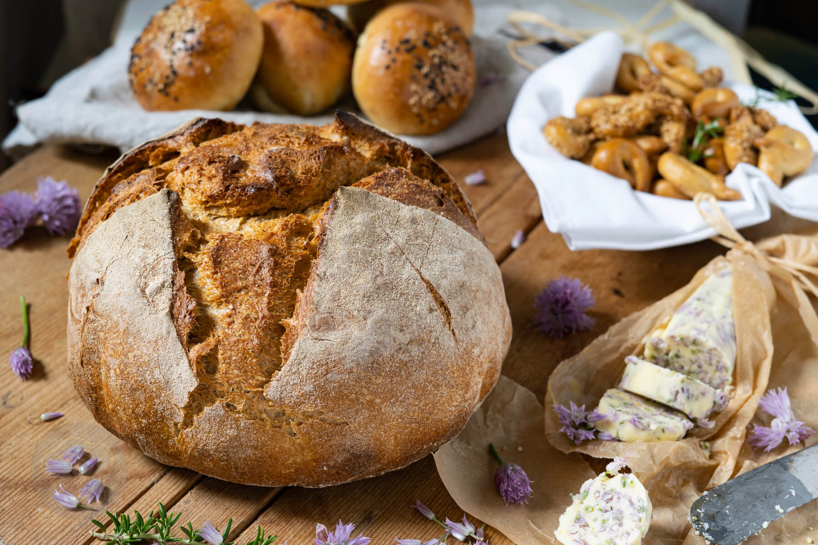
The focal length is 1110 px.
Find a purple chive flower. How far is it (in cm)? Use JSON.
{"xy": [23, 352], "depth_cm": 63.3}
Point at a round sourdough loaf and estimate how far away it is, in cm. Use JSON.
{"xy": [284, 302], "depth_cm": 55.1}
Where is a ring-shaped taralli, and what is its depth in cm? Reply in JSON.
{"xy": [693, 177], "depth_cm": 69.8}
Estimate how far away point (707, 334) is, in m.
0.620
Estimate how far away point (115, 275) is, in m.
0.555
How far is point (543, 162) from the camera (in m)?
0.711
